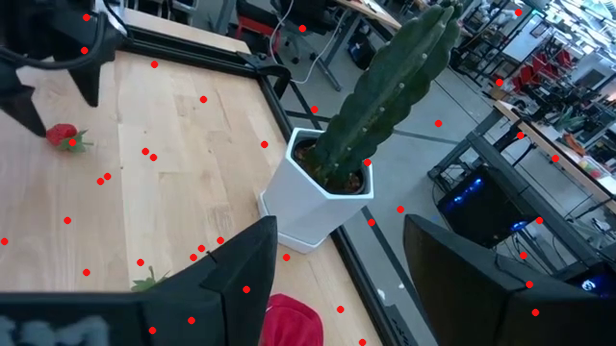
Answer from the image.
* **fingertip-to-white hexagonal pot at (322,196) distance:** 0.264 m.
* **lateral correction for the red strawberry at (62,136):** Left.
